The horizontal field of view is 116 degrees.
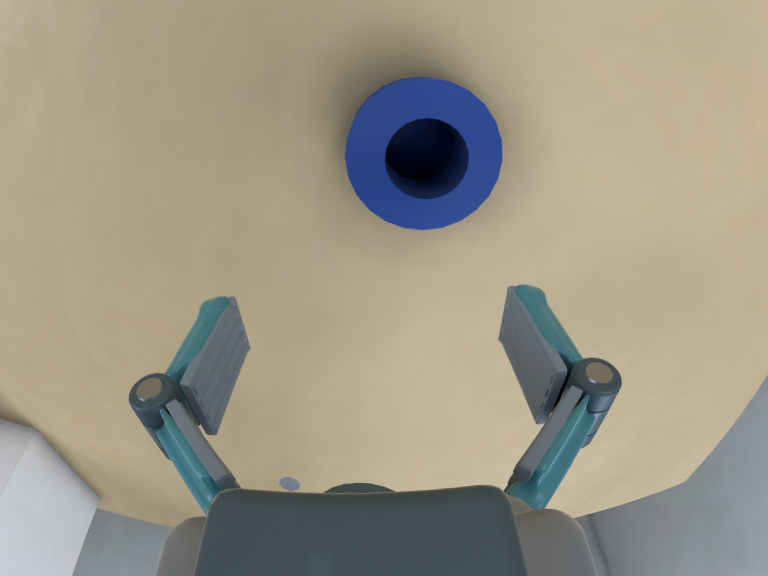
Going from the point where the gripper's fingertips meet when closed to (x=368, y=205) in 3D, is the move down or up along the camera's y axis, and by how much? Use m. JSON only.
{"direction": "up", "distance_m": 0.048}

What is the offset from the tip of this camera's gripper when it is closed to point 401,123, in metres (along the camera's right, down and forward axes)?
(0.011, -0.078, 0.008)

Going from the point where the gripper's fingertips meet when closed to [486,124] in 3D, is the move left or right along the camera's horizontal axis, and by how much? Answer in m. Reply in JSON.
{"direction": "right", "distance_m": 0.048}

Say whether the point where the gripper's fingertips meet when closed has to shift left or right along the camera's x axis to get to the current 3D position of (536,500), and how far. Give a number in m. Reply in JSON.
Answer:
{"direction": "right", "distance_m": 0.037}

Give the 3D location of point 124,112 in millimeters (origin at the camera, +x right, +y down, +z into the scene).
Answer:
(-145, -98, 161)

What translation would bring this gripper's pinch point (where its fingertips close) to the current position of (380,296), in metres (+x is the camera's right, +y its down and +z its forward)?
(0.002, -0.006, 0.095)

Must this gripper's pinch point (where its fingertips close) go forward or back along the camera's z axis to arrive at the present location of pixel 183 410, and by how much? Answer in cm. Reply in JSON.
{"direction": "back", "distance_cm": 5.2}

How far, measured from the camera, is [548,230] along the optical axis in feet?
0.686

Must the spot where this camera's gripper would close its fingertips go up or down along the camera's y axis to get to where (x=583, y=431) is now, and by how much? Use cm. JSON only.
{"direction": "down", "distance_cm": 2.6}

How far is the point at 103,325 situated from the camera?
0.782 feet

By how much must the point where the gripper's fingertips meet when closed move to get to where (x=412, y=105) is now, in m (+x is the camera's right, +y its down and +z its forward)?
(0.016, -0.085, 0.006)

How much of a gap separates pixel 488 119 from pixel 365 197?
0.064 m

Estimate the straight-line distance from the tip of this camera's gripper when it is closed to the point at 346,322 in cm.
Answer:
10.7

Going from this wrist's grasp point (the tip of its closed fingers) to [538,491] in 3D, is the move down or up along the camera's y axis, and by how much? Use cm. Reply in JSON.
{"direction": "down", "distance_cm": 3.4}

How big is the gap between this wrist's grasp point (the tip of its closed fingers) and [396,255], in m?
0.086

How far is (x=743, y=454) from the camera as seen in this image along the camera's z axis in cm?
83.0

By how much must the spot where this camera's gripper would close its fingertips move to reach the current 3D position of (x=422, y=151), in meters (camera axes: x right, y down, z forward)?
(0.023, -0.079, 0.043)

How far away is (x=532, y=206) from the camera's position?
0.659 ft

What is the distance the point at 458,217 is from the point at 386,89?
67 mm

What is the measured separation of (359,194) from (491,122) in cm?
6.6
